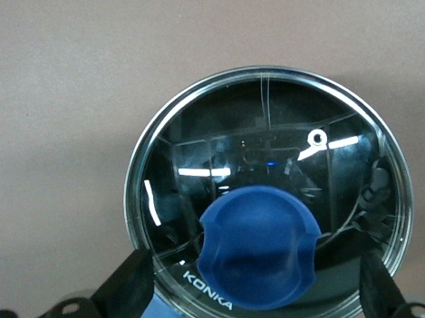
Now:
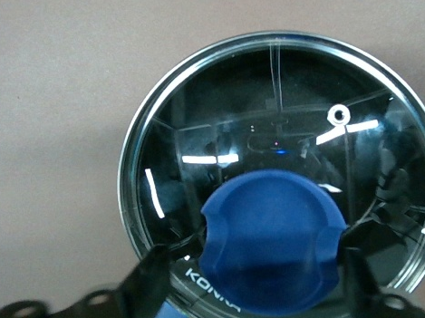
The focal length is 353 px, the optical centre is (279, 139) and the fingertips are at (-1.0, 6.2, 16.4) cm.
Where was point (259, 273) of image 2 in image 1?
[248, 274]
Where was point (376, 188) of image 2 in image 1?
[357, 199]
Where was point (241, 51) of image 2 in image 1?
[234, 82]
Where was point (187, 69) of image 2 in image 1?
[187, 96]
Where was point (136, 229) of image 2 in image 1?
[139, 237]
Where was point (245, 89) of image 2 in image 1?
[237, 109]
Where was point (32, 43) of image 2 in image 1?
[41, 66]
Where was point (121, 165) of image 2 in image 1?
[127, 180]
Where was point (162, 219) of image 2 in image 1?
[159, 227]
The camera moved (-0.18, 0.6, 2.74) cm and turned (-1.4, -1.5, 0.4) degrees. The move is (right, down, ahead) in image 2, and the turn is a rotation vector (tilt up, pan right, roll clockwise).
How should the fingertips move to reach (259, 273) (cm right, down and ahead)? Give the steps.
Match in image 1: (248, 274)
Lens distortion: small
Without the rotation = (248, 274) rotated by (1.4, 1.5, -0.4) degrees = (258, 264)
Disparity in y = 264 - 273 = -9 px, too small to triangulate
Depth by eye ~ 14.1 cm
Right of the camera = (x - centre x) * depth / focal length = (259 - 279) * 14.1 / 353 = -0.8 cm
Down from the camera = (y - centre y) * depth / focal length = (273 - 139) * 14.1 / 353 = 5.4 cm
From the fingertips = (right, down, depth) - fingertips = (-0.8, 5.4, 14.1) - (-1.0, 6.2, 16.4) = (0.2, -0.8, -2.3) cm
Between the fingers? maybe
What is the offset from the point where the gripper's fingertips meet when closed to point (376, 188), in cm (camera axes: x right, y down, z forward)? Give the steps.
Match in image 1: (357, 199)
Lens distortion: small
Without the rotation = (357, 199) rotated by (1.4, 1.5, -0.4) degrees = (367, 190)
Disparity in x = 367 - 376 = -9 px, too small to triangulate
Depth by eye ~ 18.6 cm
Right of the camera = (x - centre x) * depth / focal length = (376 - 279) * 18.6 / 353 = 5.1 cm
Down from the camera = (y - centre y) * depth / focal length = (188 - 139) * 18.6 / 353 = 2.6 cm
From the fingertips = (right, down, depth) - fingertips = (5.1, 2.6, 18.6) - (-1.0, 6.2, 16.4) = (6.1, -3.6, 2.2) cm
Between the fingers? no
